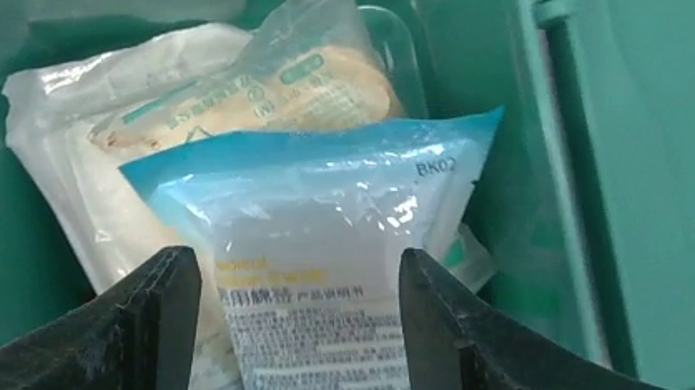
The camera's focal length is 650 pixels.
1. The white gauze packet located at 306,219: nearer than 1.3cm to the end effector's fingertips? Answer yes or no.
No
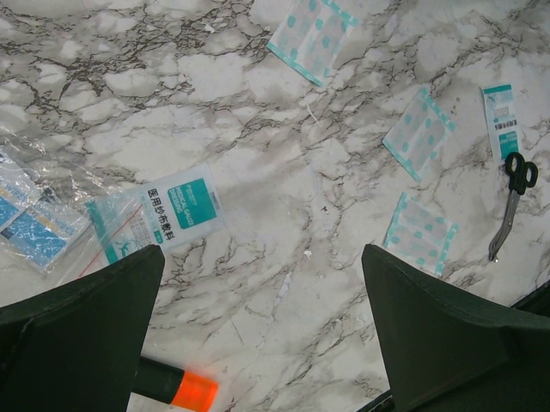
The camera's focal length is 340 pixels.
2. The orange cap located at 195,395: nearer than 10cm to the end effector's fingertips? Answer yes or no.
No
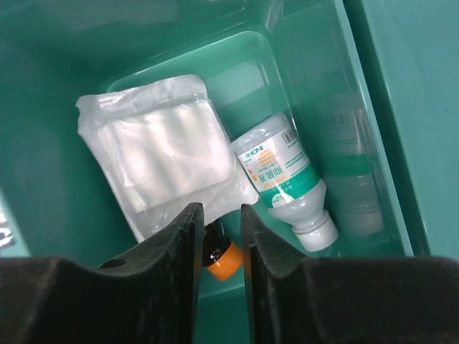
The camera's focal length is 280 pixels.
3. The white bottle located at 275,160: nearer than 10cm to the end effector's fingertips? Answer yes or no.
Yes
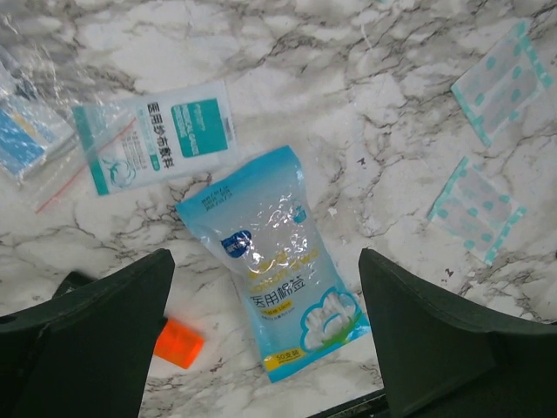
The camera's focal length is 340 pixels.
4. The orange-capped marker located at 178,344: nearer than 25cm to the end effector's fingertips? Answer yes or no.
Yes
